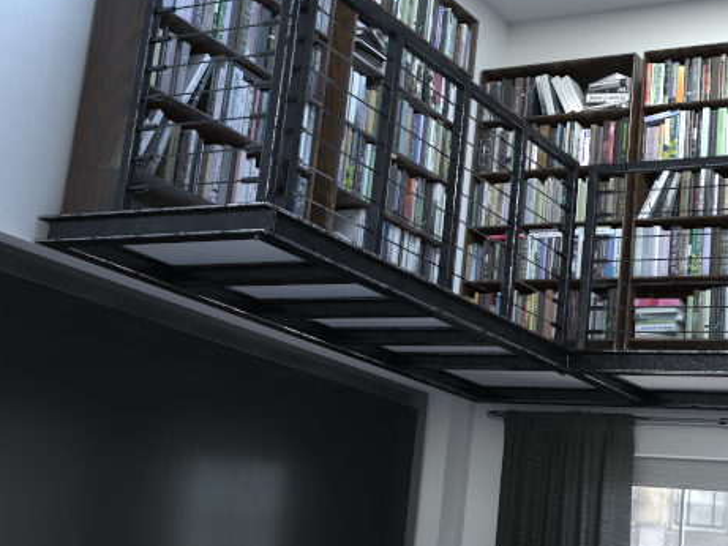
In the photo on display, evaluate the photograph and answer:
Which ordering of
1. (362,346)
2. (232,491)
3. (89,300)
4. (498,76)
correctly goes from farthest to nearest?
(498,76) → (362,346) → (232,491) → (89,300)

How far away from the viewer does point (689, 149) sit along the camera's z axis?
6.65 metres

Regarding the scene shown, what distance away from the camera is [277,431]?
5963mm

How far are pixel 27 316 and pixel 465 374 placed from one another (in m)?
2.68

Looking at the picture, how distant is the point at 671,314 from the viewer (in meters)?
6.50

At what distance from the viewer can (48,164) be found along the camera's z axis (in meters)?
4.70

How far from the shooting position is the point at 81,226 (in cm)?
458

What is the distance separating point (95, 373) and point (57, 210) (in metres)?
0.65

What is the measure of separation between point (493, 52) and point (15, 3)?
11.4 ft

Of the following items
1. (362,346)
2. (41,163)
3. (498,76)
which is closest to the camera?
(41,163)

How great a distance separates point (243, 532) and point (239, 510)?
0.10 meters

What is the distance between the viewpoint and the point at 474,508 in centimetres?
708

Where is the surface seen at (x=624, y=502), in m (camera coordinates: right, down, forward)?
(1.22, 1.07, 6.59)

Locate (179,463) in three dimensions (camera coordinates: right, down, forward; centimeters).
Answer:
(-71, 73, 542)

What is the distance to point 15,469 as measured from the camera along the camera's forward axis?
4.70m

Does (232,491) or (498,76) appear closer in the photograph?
(232,491)

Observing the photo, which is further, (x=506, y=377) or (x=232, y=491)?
(x=506, y=377)

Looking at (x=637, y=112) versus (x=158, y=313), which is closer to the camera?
(x=158, y=313)

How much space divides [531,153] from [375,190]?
2523 millimetres

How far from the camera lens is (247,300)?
5.53 m

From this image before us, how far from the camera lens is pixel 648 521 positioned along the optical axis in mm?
6742

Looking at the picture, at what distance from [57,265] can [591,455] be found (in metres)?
2.97

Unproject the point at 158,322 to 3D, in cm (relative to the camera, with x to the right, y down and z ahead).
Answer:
(-78, 19, 533)
